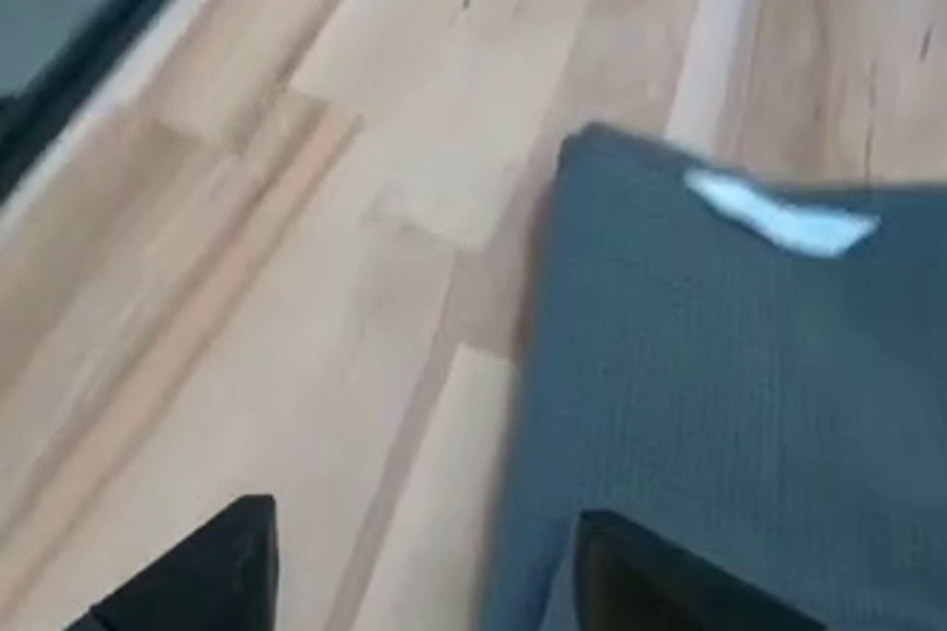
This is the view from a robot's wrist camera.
1. To get my fingers lined up with the small white tag at <774, 208>, which way and how far do I move sideways? Roughly is fine.
0.13 m to the right
2. Give the along-axis distance from the fingertip plane to the small white tag at <774, 208>. Roughly is fine.
0.20 m
